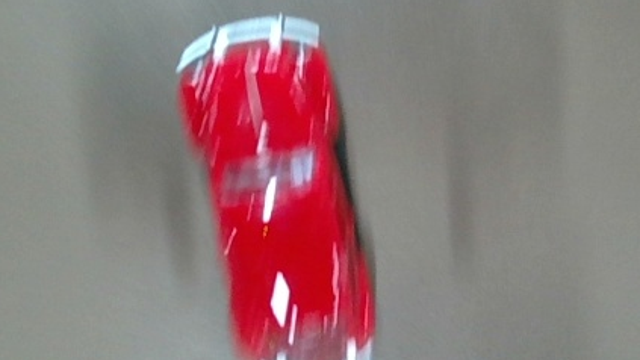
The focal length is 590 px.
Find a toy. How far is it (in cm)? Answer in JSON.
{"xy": [282, 211], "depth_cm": 17.3}
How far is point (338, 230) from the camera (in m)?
0.183
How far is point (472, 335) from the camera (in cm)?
21.0
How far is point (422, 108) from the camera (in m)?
0.197
